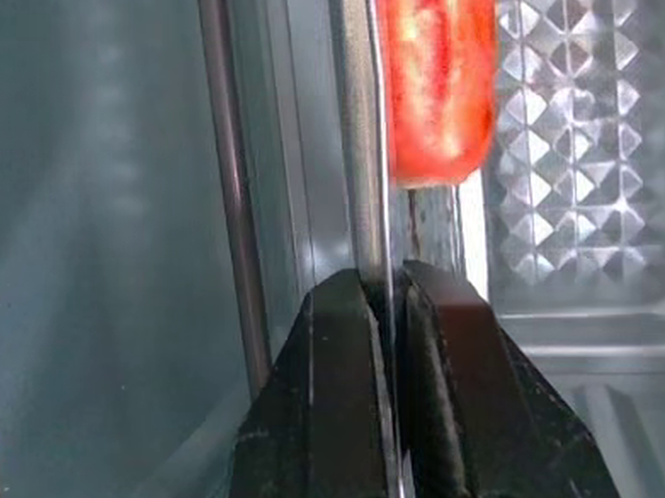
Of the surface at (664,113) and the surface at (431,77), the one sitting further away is the surface at (664,113).
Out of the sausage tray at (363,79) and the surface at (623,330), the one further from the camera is the surface at (623,330).
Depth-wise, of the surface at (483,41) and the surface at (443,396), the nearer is the surface at (443,396).
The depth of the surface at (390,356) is 0.08 m.
